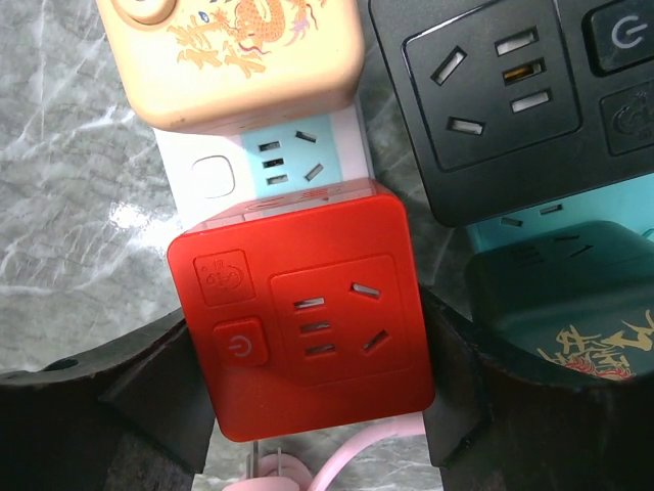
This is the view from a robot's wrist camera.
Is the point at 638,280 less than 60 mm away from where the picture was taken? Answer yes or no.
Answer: No.
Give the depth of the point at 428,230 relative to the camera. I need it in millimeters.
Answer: About 184 mm.
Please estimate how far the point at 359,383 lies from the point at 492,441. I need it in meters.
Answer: About 0.041 m.
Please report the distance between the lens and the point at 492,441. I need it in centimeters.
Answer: About 6.8 cm.
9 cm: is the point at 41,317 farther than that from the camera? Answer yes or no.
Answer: Yes.
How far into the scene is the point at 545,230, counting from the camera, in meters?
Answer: About 0.144 m.
